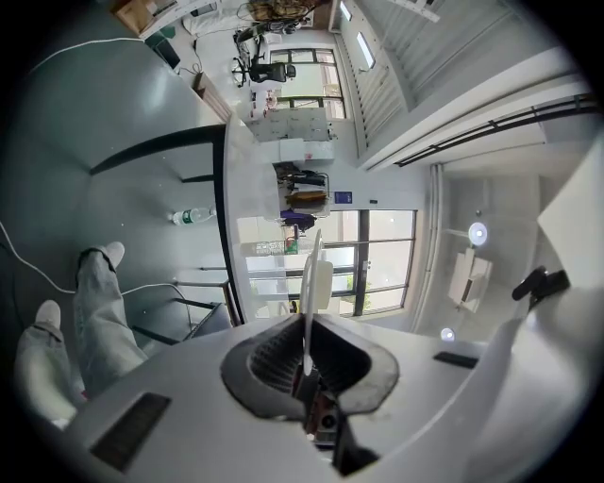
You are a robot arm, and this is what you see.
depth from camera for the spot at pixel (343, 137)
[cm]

306 centimetres

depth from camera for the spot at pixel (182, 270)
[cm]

85 centimetres

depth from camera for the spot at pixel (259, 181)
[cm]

51 centimetres

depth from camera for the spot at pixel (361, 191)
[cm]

339 centimetres

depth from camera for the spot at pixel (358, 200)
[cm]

345 centimetres

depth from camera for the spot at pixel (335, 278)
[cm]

404 centimetres

